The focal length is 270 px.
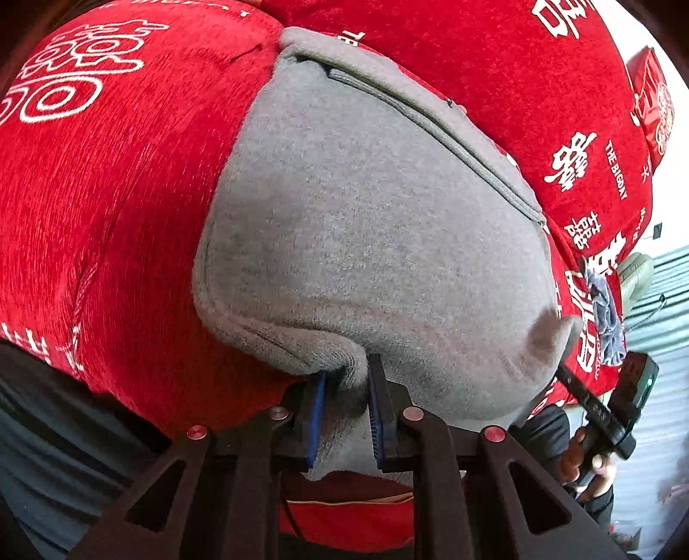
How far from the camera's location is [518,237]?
10.11 inches

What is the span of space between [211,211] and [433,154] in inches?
7.37

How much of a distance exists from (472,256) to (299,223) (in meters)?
0.135

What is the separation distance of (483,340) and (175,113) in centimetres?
26.8

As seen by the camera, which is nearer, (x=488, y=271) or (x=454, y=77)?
(x=488, y=271)

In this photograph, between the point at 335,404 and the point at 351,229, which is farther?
the point at 351,229

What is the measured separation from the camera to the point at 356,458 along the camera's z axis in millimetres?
117

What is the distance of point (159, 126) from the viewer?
0.356 ft

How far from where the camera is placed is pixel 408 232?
15.4 cm

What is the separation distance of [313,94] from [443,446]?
0.207 metres

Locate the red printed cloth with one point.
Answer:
[108,194]

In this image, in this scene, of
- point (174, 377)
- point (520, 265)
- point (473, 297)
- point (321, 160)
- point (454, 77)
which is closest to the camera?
point (174, 377)

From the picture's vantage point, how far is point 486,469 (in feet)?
0.175

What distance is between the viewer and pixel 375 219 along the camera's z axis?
14.3 cm

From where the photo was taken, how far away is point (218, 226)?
103mm

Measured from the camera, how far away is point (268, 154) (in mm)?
119

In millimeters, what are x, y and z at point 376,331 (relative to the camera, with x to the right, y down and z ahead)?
(14, 18, 124)

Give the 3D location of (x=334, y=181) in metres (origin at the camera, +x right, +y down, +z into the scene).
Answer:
(-0.007, -0.061, 0.135)
